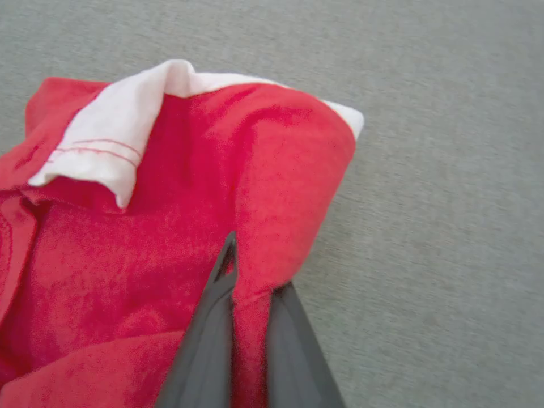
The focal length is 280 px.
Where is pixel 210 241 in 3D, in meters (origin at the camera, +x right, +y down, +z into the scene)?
(-0.027, 0.017, 0.122)

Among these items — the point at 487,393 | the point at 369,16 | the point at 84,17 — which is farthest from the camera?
the point at 369,16

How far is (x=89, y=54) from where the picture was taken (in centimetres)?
17.1

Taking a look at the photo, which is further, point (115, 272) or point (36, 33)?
point (36, 33)

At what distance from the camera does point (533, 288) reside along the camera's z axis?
0.170 m

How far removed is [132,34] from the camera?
0.591 ft

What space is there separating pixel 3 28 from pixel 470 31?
1.144ft

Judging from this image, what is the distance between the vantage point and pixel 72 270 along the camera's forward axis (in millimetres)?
113

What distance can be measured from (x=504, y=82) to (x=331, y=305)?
21.1 centimetres

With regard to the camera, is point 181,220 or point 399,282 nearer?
point 181,220

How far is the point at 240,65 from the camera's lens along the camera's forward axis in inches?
7.23

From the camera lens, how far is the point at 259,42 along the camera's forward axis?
0.192 m

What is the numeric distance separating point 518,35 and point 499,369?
10.16 inches

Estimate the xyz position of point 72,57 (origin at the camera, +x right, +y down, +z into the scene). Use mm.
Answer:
(-130, -96, 169)

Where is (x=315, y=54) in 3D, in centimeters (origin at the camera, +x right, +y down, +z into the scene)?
(3.0, -10.3, 19.6)

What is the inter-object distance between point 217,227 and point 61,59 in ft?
0.526

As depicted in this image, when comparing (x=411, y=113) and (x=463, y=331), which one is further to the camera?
(x=411, y=113)

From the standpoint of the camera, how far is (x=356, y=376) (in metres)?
0.148

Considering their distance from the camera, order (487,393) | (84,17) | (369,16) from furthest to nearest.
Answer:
(369,16)
(84,17)
(487,393)

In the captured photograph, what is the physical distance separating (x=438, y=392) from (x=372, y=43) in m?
0.223

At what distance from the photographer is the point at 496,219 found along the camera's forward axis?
17.9cm

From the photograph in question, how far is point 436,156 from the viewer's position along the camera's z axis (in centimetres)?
18.5
